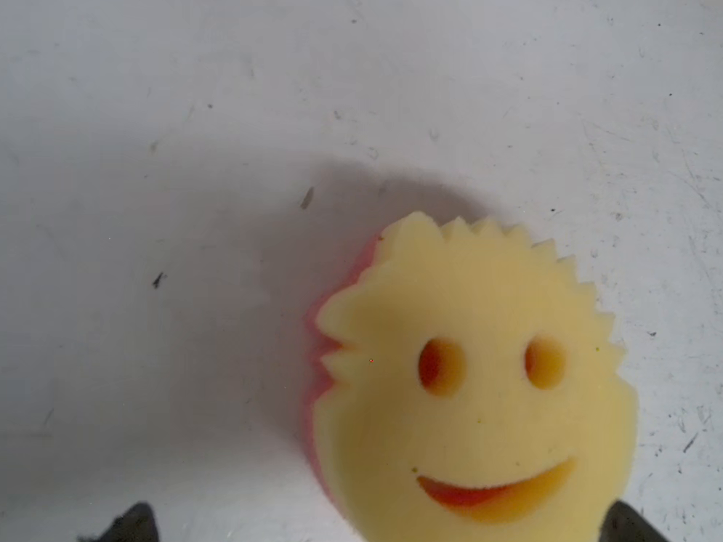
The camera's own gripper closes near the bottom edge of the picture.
From the end effector fingertips to the round smiley sponge it is 5.5 cm.
